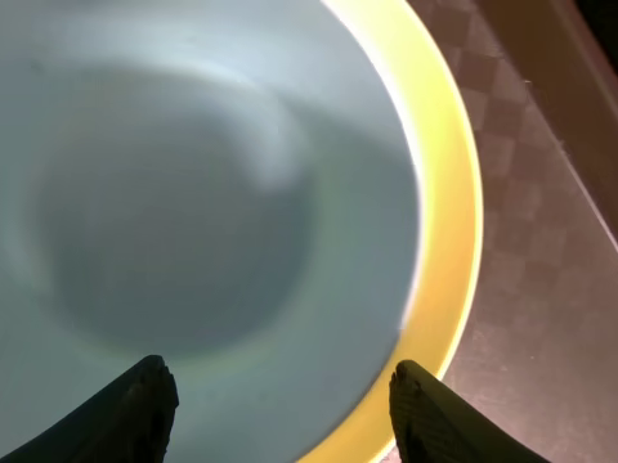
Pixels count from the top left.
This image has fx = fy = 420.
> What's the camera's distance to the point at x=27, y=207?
12.0 cm
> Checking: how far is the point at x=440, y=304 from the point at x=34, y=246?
12.3 cm
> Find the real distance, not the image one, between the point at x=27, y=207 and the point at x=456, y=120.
12.9 cm
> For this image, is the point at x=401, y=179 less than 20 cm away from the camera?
Yes
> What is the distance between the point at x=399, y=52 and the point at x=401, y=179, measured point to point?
3.7 cm
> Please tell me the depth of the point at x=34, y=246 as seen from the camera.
12.1 cm
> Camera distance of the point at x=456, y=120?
12.1 cm
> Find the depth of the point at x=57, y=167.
12.1 cm
